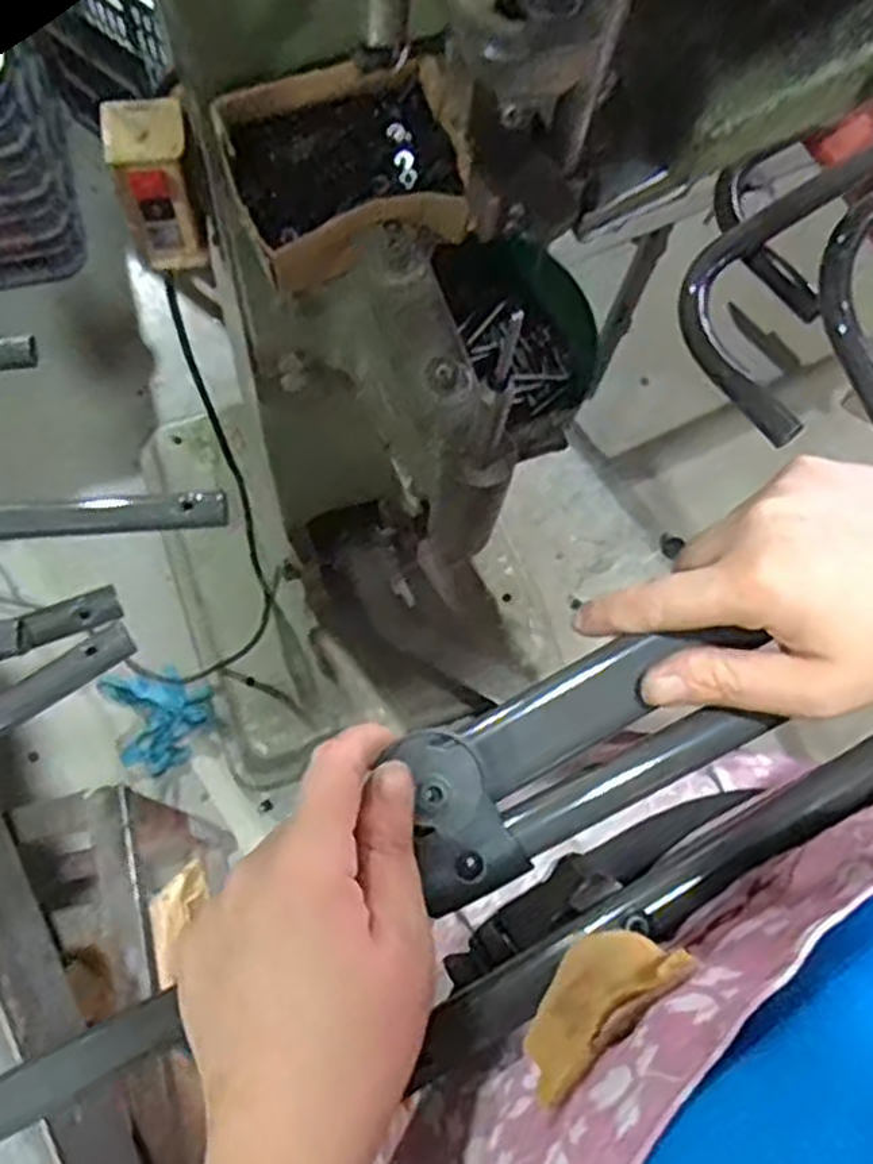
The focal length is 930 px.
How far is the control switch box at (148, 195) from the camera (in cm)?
61.6
